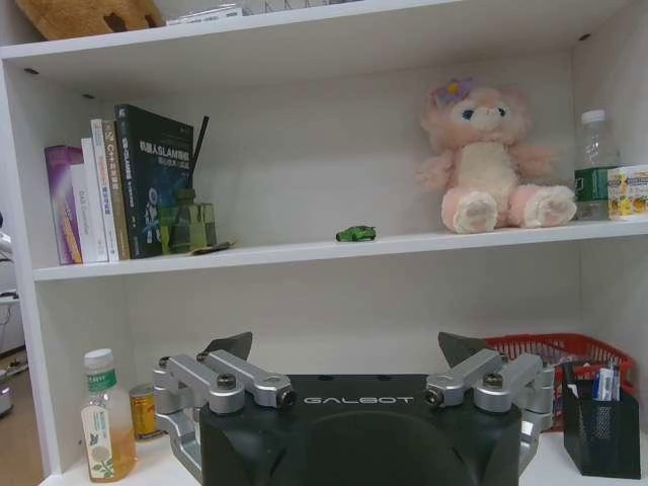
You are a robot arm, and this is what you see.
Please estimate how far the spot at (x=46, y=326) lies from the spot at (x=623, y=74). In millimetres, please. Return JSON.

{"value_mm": 1018}

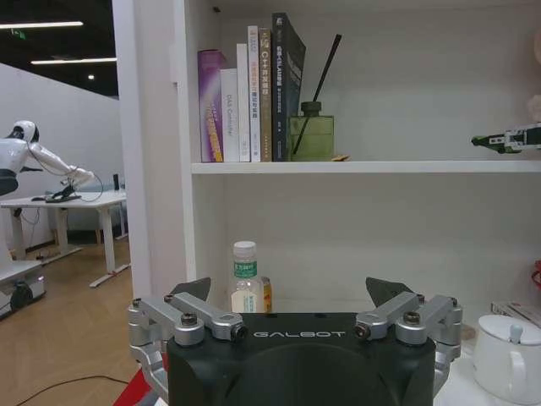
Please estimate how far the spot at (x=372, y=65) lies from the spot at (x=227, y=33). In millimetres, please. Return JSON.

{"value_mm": 337}

